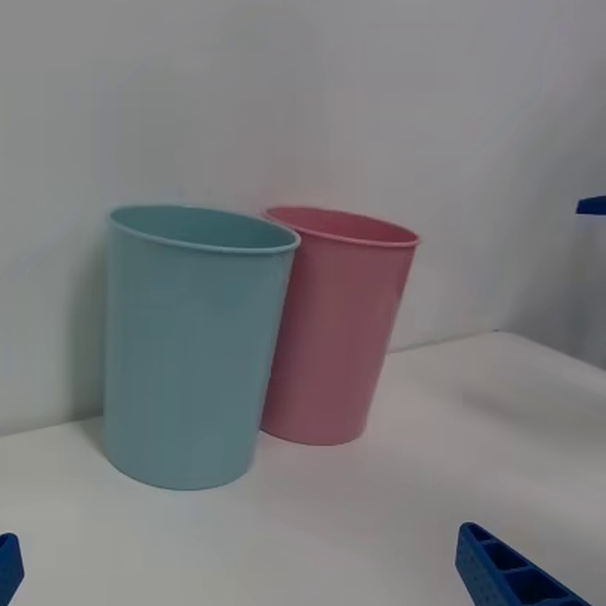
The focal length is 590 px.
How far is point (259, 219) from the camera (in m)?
0.566
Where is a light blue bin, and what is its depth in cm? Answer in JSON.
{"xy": [187, 349], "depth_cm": 46.1}
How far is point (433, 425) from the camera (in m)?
0.691
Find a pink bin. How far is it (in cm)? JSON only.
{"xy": [338, 334], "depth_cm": 56.6}
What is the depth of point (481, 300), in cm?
97.2
